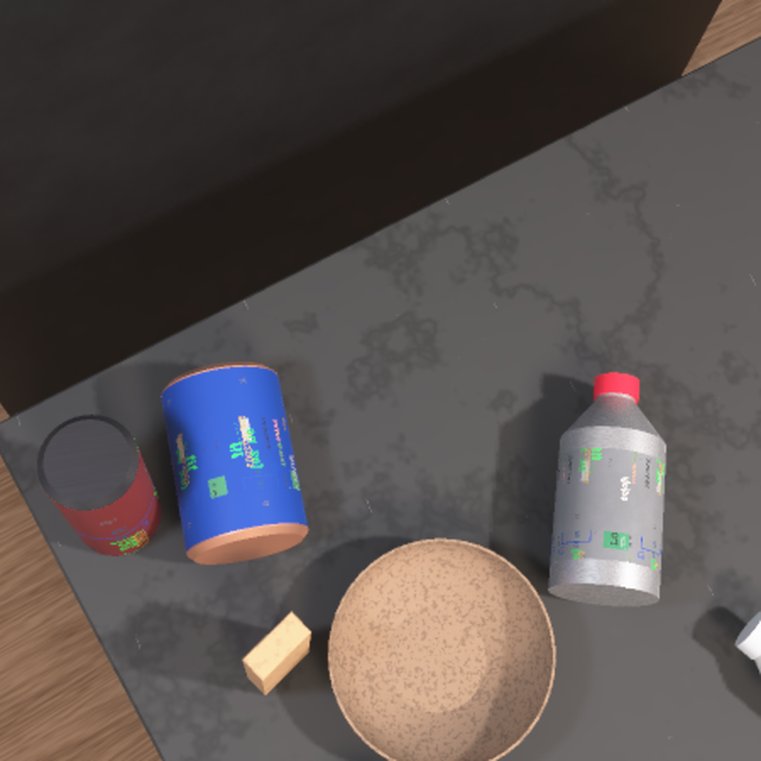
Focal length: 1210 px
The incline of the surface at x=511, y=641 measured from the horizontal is 35 degrees.
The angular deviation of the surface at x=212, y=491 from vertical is 65 degrees.
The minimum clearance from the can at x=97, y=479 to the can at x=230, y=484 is 1.2 cm.
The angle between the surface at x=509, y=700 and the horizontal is 38 degrees.
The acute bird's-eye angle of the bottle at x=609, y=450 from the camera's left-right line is 82 degrees.
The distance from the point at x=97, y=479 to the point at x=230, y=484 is 9.1 cm.
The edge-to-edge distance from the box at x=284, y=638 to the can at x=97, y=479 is 10.4 cm.
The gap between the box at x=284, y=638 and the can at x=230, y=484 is 5.0 cm.
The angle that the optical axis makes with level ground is 71 degrees.
